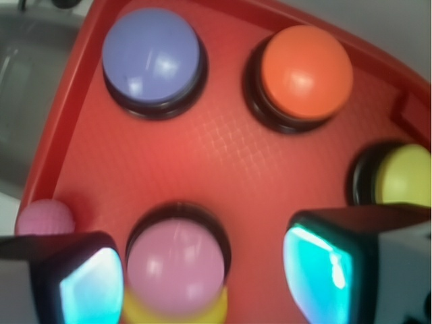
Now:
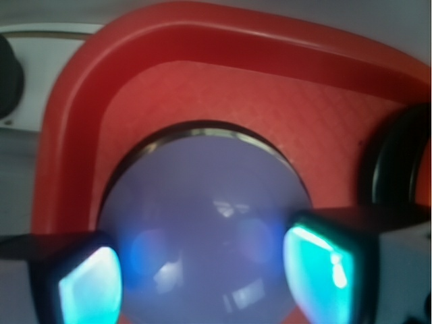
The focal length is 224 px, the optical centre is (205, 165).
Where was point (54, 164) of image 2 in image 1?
[93, 20]
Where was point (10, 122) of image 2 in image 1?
[72, 11]
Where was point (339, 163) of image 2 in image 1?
[237, 58]
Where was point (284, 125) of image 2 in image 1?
[209, 33]
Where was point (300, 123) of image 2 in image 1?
[218, 34]
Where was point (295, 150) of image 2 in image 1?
[213, 47]
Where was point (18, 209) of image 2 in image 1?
[63, 53]
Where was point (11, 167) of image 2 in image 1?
[66, 32]
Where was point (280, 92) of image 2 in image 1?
[211, 18]
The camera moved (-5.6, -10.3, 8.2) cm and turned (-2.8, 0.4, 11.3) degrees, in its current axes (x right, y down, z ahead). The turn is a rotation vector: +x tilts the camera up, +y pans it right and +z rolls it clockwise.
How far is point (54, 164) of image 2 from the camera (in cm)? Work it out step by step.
Same point in image 1: (93, 20)
Lens distortion: too large to triangulate
Estimated depth ≈ 7.8 cm
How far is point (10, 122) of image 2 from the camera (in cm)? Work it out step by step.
Same point in image 1: (72, 11)
Lens distortion: too large to triangulate
Estimated depth ≈ 9.8 cm
